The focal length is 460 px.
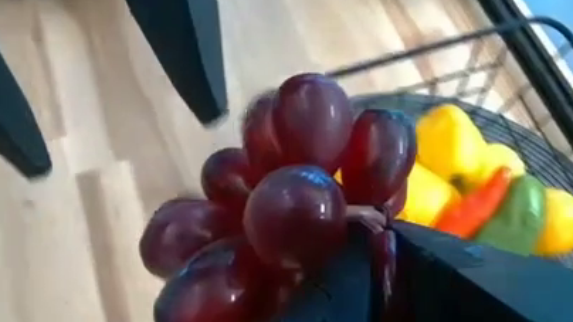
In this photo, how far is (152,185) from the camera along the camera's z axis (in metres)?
0.386

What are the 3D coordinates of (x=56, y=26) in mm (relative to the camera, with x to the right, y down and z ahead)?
(-212, -125, 450)

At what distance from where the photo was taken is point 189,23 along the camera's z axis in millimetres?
117

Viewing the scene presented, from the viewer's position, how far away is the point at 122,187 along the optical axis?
38.6 centimetres

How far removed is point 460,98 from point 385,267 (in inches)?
14.04

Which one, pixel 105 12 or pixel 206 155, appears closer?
pixel 206 155

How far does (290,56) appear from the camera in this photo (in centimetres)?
42.9

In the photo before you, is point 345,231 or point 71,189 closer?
point 345,231

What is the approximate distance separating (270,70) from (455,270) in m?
0.376

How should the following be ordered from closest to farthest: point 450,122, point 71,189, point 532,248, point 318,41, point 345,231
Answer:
1. point 345,231
2. point 532,248
3. point 450,122
4. point 71,189
5. point 318,41

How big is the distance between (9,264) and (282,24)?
0.987ft

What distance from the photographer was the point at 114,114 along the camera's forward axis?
413 mm

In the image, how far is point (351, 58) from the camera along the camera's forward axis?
1.397 feet

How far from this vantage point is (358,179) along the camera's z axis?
0.110 m

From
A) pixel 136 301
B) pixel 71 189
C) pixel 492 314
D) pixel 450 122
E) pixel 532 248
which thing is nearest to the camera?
pixel 492 314

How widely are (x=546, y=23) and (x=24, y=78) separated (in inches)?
19.07

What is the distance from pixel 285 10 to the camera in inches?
17.69

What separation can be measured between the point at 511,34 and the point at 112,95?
373 mm

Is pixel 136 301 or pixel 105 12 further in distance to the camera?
pixel 105 12

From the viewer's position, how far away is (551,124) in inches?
15.41

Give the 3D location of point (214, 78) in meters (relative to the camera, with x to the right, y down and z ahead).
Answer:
(-0.018, -0.022, 0.123)

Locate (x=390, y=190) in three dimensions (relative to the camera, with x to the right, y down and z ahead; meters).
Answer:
(0.025, 0.007, 0.110)

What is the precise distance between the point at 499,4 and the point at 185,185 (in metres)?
0.341
